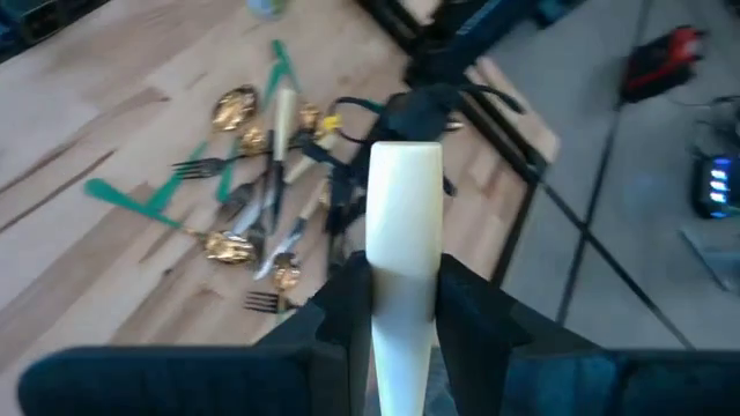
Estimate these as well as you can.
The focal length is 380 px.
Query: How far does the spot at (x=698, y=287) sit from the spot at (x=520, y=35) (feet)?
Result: 7.3 feet
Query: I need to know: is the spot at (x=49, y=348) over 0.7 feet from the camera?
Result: Yes
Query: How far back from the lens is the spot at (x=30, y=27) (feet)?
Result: 1.3 feet
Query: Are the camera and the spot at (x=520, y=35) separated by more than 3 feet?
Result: Yes
